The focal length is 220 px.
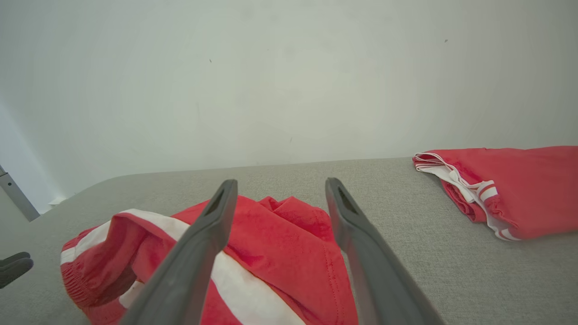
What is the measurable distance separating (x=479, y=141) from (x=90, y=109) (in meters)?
1.19

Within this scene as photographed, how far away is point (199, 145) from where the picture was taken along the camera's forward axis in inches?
28.08

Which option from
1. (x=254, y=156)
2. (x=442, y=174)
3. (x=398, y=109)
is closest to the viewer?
(x=442, y=174)

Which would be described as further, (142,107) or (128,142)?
(128,142)

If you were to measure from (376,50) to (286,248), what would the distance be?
20.22 inches

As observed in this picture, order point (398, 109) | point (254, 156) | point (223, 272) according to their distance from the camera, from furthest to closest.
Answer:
point (254, 156)
point (398, 109)
point (223, 272)

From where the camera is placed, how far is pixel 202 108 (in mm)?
656

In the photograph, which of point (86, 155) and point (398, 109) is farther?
point (86, 155)

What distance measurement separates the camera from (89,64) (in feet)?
2.19

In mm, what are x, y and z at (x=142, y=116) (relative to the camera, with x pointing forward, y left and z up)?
(709, 479, 207)

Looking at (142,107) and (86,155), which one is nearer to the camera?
(142,107)

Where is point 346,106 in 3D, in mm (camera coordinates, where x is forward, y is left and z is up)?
(574, -149, 192)

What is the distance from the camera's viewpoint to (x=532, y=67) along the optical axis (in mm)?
456

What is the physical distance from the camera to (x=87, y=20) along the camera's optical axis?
0.61m

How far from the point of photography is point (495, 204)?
22.7 centimetres

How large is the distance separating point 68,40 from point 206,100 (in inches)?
19.13

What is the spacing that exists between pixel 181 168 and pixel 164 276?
0.79 m

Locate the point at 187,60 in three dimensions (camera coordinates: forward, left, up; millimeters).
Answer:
(602, 280, 330)

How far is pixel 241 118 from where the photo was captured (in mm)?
645

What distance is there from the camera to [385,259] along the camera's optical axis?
2.67 inches

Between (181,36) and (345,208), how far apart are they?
69.7cm

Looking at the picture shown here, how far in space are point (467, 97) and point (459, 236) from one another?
44.6 centimetres

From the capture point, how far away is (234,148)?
694mm
